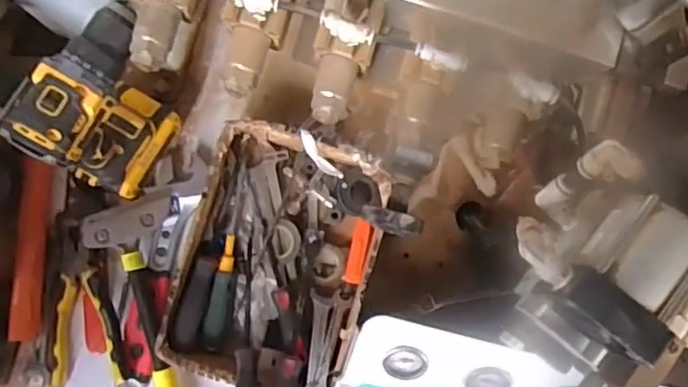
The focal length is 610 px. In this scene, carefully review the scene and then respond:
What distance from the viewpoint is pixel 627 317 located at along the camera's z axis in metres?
0.375

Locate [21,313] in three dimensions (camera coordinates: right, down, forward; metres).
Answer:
(-0.357, 0.135, 0.699)

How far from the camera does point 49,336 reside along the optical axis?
727 mm

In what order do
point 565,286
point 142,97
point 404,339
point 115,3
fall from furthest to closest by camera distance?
point 142,97 → point 404,339 → point 115,3 → point 565,286

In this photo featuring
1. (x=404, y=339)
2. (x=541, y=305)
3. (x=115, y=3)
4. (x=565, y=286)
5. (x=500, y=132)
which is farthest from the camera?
(x=404, y=339)

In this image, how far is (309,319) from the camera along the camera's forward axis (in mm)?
721

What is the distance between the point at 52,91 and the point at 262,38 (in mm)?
176

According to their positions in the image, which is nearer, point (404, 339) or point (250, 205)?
point (404, 339)

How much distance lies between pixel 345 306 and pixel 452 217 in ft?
0.578

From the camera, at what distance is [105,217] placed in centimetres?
72.3

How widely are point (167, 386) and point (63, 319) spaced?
0.485 ft

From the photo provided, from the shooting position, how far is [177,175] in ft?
2.466

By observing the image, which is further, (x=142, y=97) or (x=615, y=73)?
(x=142, y=97)

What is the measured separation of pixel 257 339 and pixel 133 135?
272 mm

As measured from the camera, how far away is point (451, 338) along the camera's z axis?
59.9 cm

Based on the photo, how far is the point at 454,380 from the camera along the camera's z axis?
2.015ft

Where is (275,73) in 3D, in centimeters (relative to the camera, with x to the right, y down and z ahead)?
(-8.2, -14.7, 77.1)

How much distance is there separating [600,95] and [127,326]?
571 mm

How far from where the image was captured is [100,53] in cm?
53.0

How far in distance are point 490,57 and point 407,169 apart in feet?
0.470

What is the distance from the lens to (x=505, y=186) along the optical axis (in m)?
0.777

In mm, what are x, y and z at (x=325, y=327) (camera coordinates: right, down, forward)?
(-21, 161, 721)

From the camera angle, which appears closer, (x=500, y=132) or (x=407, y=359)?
(x=500, y=132)
